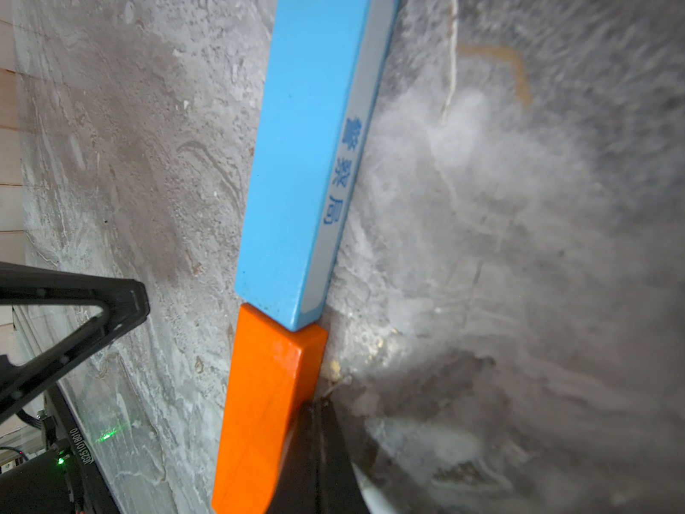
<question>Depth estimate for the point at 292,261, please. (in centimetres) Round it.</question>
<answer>8</answer>
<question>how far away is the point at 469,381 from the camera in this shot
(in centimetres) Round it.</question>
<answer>7</answer>
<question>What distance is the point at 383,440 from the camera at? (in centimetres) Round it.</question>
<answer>9</answer>
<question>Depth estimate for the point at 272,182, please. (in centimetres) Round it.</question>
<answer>8</answer>
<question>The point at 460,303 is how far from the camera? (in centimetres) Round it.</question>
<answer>7</answer>
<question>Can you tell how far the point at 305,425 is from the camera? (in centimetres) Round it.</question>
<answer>8</answer>
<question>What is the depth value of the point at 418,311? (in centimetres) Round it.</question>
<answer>8</answer>
